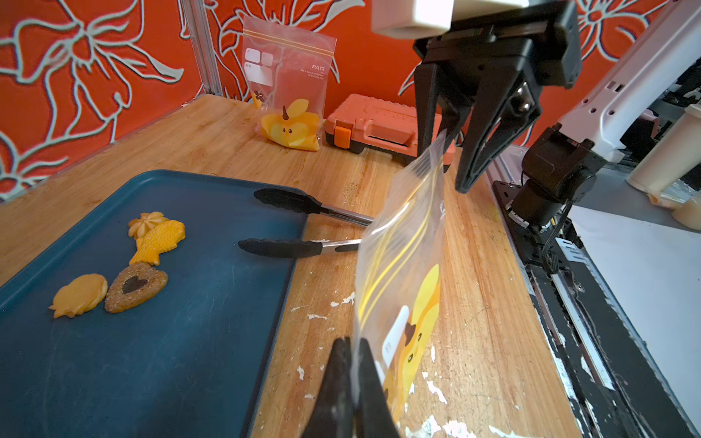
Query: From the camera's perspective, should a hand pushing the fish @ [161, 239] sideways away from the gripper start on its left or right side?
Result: right
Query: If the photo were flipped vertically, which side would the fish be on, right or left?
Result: left
